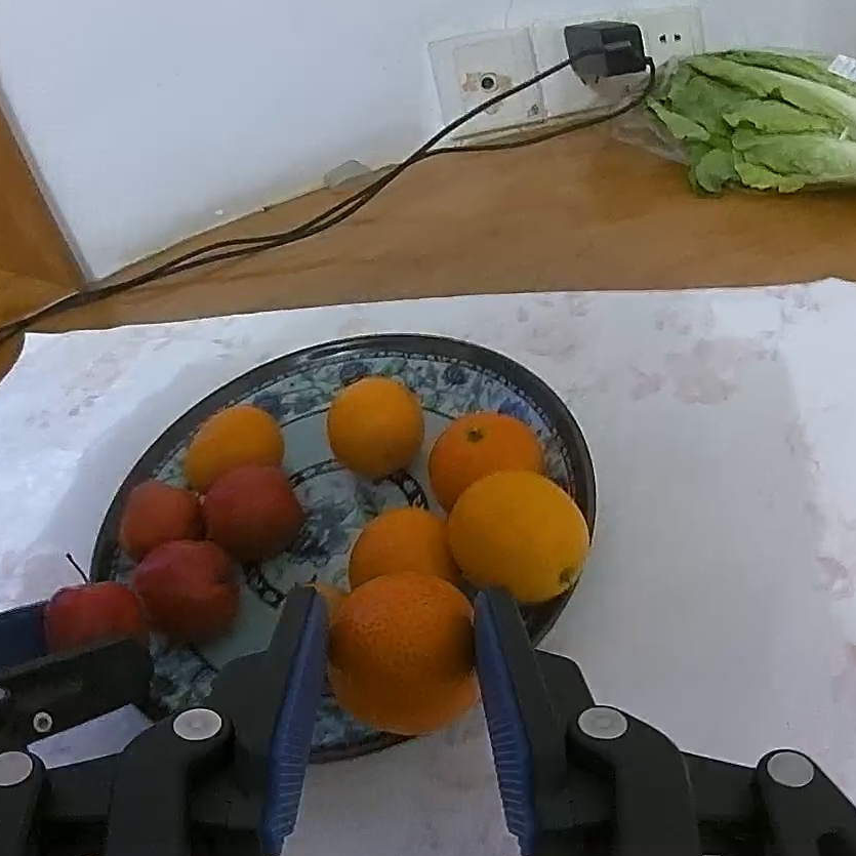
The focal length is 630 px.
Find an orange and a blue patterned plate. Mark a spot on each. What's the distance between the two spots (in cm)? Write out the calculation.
Orange: pixel (485, 441), depth: about 18.6 cm
Blue patterned plate: pixel (456, 380), depth: about 24.4 cm
Offset in the image plane: about 2.4 cm
Depth offset = 24.4 - 18.6 = 5.8 cm
Straight-line distance = sqrt(offset in the image plane^2 + depth offset^2) = sqrt(2.4^2 + 5.8^2) = 6.3 cm
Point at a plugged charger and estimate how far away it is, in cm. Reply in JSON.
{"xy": [605, 47], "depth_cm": 38.9}
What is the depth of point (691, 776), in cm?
6.9
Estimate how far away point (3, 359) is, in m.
0.43
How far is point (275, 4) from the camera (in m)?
0.39
